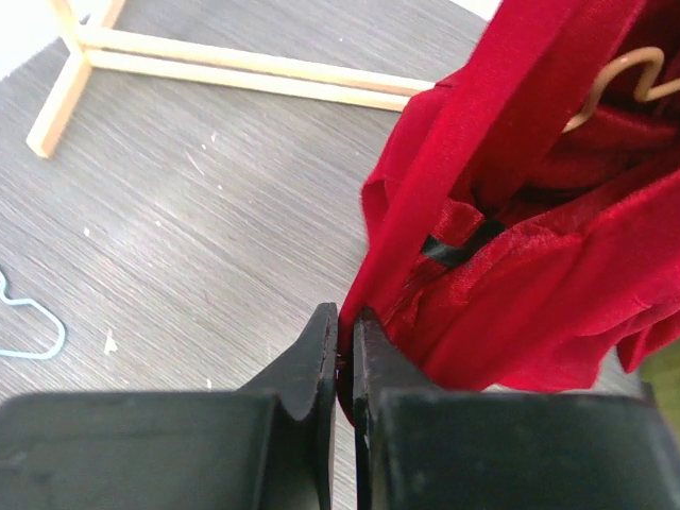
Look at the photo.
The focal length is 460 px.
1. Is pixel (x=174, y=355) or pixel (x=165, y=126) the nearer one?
Pixel (x=174, y=355)
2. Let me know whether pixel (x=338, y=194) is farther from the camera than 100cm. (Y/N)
N
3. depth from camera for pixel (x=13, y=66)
Approx. 54.6cm
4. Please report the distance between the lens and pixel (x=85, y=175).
Approx. 49.3cm
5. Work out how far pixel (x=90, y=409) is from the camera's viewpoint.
Approx. 3.4cm
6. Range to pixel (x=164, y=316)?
Approx. 43.8cm
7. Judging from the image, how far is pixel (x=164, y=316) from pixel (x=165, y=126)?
Approx. 22.0cm
